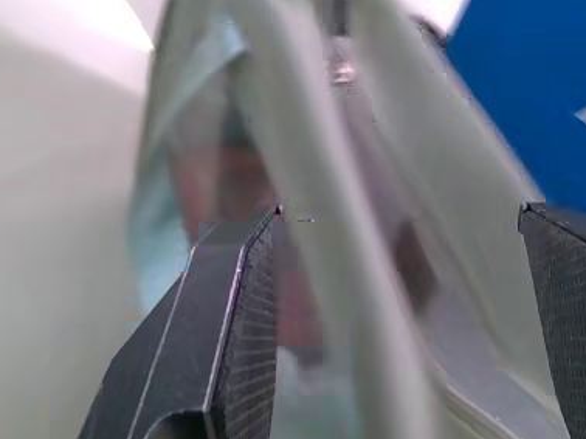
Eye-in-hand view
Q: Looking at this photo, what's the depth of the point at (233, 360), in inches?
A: 2.6 inches.
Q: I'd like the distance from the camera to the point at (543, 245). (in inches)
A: 3.6 inches.
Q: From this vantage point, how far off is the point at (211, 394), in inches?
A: 2.4 inches.
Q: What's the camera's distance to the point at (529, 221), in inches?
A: 3.9 inches.
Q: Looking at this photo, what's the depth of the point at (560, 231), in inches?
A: 3.3 inches.
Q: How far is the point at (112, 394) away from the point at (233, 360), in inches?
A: 0.5 inches.
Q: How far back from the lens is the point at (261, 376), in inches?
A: 3.0 inches.
